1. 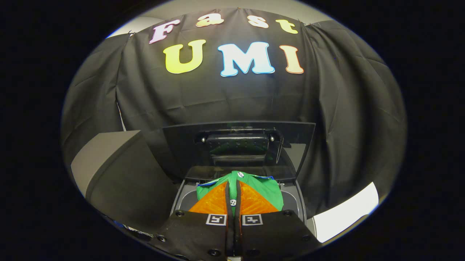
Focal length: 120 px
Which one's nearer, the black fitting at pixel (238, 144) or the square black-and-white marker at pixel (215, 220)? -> square black-and-white marker
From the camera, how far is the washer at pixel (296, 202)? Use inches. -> 9.3
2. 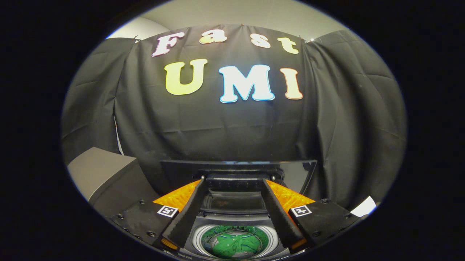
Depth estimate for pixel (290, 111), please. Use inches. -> 30.0
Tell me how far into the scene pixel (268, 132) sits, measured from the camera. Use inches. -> 31.1
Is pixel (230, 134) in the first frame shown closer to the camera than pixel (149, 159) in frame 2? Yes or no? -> yes
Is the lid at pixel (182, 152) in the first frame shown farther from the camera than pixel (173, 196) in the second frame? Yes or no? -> yes
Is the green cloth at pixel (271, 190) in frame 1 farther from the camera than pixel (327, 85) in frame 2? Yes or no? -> no
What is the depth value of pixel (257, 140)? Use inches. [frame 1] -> 9.5
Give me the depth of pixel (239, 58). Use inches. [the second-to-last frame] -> 24.5
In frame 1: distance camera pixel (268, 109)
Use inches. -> 30.6
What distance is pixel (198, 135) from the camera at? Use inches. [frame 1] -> 10.3
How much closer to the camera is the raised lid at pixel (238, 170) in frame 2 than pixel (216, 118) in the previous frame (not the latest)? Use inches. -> 23.7
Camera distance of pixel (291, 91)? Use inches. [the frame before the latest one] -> 28.2
